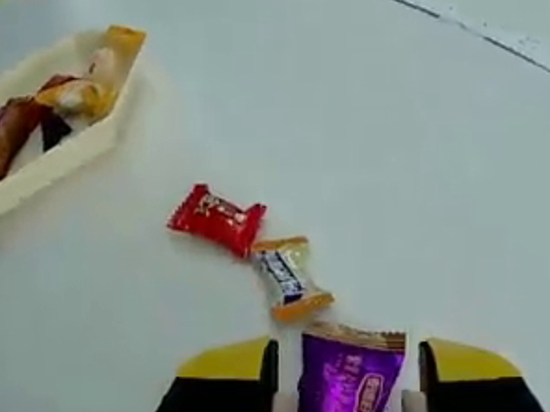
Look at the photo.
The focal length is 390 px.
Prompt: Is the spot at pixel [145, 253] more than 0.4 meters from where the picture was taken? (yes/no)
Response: no

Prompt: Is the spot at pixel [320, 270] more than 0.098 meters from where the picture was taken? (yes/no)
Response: yes

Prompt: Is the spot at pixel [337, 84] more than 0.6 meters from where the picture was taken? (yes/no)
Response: no

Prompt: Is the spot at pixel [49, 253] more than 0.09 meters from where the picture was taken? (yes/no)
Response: yes

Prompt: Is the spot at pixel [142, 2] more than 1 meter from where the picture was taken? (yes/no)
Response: no

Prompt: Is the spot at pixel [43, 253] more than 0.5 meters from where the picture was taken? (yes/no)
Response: no

